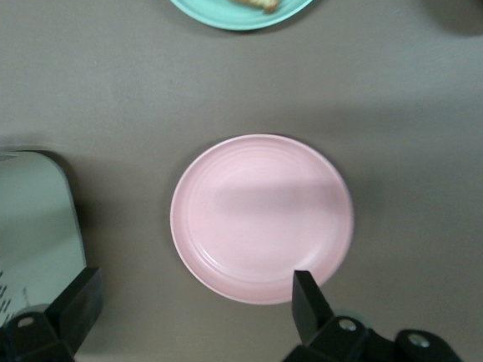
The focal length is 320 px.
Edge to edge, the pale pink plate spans 21 centimeters.
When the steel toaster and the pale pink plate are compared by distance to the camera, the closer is the steel toaster.
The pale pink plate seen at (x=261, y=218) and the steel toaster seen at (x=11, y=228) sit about 25 centimeters from each other.
